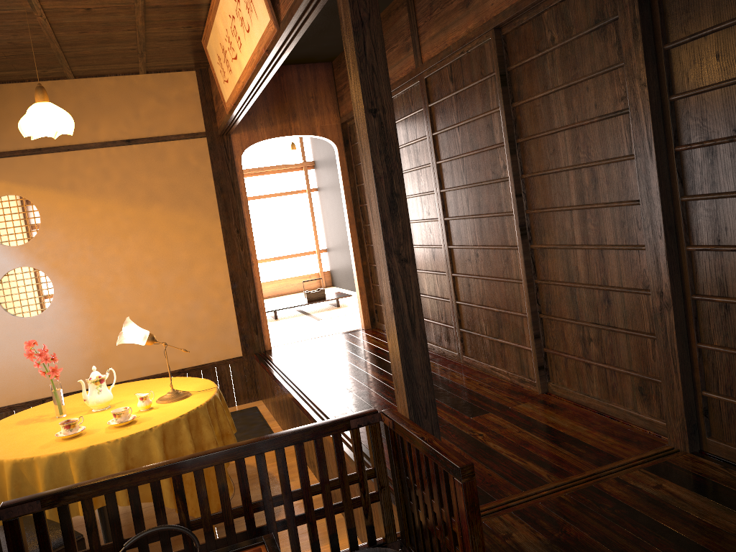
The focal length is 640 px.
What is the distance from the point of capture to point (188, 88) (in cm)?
563

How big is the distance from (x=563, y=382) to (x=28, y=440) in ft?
9.10

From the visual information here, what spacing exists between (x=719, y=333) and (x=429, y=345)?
8.83ft

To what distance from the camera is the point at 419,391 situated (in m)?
2.16

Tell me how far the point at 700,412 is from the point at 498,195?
1590 millimetres

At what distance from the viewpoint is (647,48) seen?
2434 millimetres

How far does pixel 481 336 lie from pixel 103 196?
3420 mm

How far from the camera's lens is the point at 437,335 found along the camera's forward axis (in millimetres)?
4799

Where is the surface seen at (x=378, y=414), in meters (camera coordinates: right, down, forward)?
(0.03, 0.51, 2.06)

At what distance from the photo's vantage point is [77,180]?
5361 mm

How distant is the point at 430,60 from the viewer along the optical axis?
411 cm

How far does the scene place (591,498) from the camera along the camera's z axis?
2.30 meters

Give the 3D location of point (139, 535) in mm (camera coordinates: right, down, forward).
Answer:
(-519, 631, 1448)

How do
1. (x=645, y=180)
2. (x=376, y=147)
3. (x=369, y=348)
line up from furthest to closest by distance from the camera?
(x=369, y=348), (x=645, y=180), (x=376, y=147)

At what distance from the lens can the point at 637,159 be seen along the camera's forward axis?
255 centimetres

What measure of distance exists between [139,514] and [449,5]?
317cm

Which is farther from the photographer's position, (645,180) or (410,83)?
(410,83)

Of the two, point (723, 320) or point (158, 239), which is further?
point (158, 239)

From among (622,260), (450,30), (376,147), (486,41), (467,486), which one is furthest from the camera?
(450,30)

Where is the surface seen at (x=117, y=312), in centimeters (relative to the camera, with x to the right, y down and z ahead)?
(-216, 47, 548)

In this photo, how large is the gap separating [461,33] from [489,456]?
2.36 meters

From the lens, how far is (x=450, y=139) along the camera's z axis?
409cm
